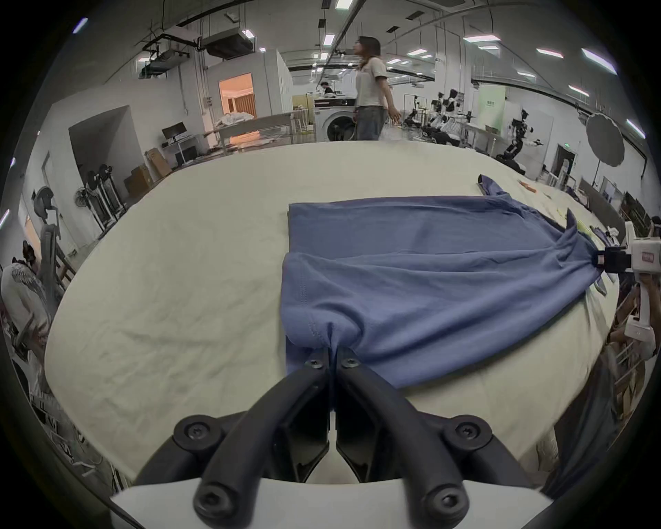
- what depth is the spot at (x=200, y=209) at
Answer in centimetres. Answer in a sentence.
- The spot at (x=200, y=209) is at a depth of 39 cm.
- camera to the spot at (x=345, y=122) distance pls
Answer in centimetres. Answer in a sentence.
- From where the picture was taken, the spot at (x=345, y=122) is about 171 cm away.
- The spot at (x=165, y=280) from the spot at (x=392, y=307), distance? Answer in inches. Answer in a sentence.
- The distance from the spot at (x=165, y=280) to the spot at (x=392, y=307) is 13 in.
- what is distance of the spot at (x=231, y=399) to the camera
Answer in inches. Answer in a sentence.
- Along the camera's viewing axis, the spot at (x=231, y=399) is 5 in out.
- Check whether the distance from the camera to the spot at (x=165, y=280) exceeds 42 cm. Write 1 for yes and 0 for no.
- 0
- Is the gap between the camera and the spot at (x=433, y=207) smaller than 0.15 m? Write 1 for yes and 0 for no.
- 0
